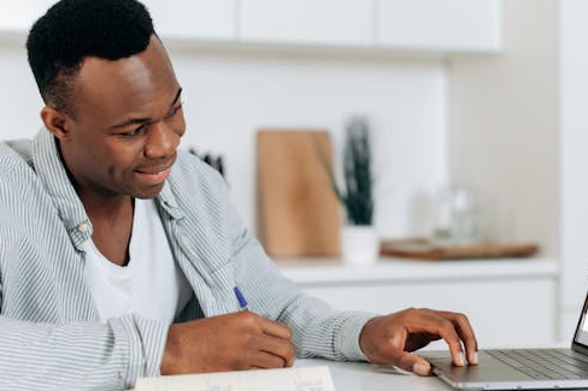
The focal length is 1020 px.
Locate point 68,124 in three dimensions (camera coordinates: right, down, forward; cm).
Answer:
(-34, -11, 155)

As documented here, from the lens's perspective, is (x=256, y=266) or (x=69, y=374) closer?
(x=69, y=374)

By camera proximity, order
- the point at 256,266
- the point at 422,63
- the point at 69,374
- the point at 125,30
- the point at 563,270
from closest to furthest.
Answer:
the point at 69,374 → the point at 125,30 → the point at 256,266 → the point at 563,270 → the point at 422,63

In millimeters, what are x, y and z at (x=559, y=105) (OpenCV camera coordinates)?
(798, -271, 3060)

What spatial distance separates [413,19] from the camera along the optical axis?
3208mm

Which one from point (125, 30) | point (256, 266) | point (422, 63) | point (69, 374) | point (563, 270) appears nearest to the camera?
point (69, 374)

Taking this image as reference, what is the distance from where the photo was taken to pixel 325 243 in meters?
3.33

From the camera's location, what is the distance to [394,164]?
11.7ft

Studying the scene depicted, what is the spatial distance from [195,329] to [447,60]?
8.23 ft

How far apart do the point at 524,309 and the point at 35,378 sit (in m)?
2.09

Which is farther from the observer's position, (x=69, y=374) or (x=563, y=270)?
(x=563, y=270)

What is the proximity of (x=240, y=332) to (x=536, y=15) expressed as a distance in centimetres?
216

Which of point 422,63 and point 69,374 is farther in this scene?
point 422,63

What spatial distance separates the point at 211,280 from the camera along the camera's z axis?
5.66ft

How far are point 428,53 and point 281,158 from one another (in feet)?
1.98

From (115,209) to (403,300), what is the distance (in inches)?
54.6

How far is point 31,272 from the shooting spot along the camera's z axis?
1504 millimetres

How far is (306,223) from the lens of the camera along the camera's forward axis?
333cm

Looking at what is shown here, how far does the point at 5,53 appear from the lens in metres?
3.15

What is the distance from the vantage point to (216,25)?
9.89 ft

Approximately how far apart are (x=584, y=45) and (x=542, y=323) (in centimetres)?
85

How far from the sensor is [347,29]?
124 inches

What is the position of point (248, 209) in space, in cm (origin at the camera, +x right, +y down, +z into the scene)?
(-15, 5, 338)
